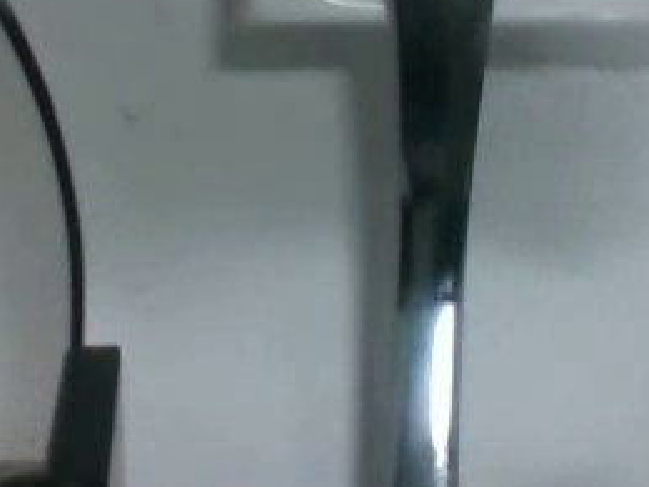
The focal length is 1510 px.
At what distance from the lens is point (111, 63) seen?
0.773ft

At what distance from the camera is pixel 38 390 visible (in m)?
0.24

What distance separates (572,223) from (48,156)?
83 millimetres

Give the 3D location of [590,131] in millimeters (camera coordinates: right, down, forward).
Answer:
(42, -18, 243)

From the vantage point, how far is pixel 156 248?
9.39 inches

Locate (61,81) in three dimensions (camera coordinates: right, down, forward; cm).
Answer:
(-4.1, -2.6, 23.5)

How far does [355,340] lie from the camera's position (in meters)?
0.24

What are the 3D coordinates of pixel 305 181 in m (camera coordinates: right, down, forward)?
(-0.003, -0.010, 0.240)

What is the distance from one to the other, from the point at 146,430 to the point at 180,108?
5.1cm

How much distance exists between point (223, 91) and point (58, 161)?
3.9 cm

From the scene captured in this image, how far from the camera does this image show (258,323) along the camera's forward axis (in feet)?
0.79

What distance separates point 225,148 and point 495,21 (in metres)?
0.05

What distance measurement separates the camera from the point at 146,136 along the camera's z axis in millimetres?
237

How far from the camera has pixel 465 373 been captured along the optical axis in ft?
0.80

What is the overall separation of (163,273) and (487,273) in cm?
5.1

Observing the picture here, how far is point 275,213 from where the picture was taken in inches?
9.44

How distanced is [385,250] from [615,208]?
0.04 m

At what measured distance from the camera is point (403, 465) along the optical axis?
0.789ft
